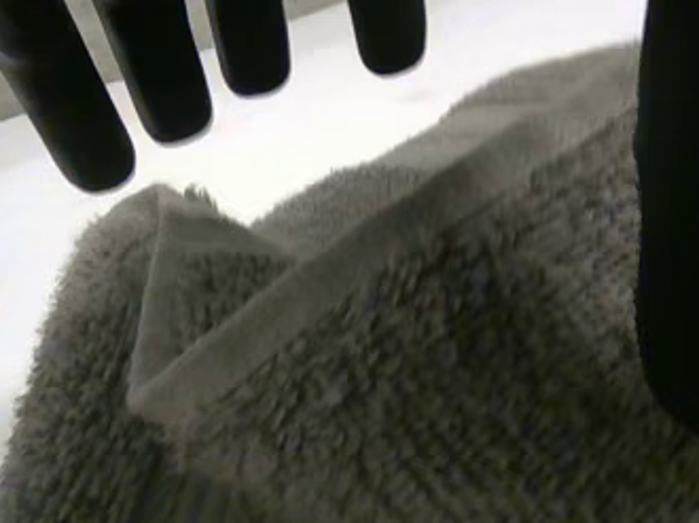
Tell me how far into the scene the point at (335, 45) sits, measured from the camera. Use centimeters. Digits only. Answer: 63.9
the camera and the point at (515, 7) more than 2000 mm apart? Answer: no
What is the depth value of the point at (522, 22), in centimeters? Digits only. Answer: 57.1
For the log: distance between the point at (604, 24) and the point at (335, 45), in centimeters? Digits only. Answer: 20.9
